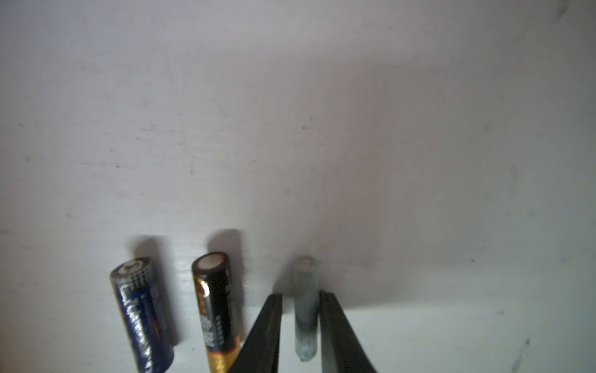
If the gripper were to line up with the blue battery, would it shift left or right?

left

